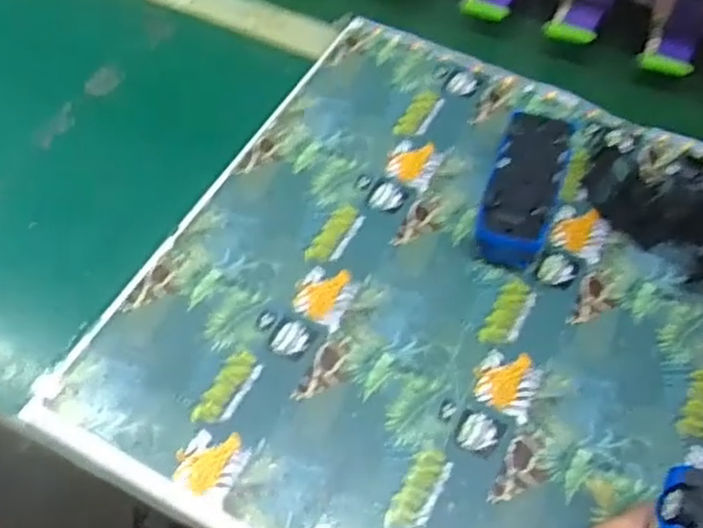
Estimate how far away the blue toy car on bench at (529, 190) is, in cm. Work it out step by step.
Edge pixels: (546, 116), (500, 266)
True size ≈ 11.8 cm
Size in pixels = √((546 − 500)² + (266 − 116)²) = 157 px
Focal length ≈ 720 px
Distance from the camera = focal length × true size ÷ size in pixels = 720 × 11.8 ÷ 157 = 54.1 cm
